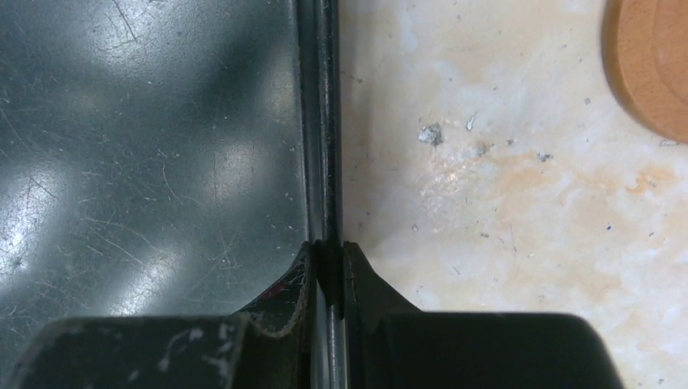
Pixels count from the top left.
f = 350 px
<question>Point 294,276 vs point 578,258: is the first one nearer the camera?
a: No b: Yes</question>
<answer>b</answer>
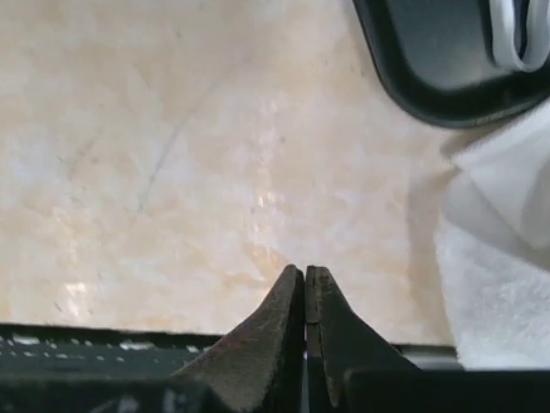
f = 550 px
<question>Point 230,312 vs point 465,171: is the first one nearer the camera?
a: No b: Yes</question>
<answer>a</answer>
